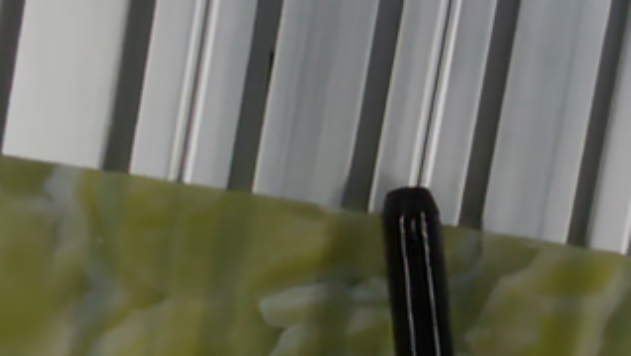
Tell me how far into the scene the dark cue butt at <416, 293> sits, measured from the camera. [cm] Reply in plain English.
Looks like 24.8 cm.
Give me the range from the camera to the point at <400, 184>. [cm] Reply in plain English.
The depth is 30.8 cm.
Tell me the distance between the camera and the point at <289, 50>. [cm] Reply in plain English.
It's roughly 30.5 cm from the lens.
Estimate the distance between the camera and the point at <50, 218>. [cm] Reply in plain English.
Approximately 30.8 cm.
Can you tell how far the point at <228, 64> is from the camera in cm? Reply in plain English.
That's 30.6 cm.
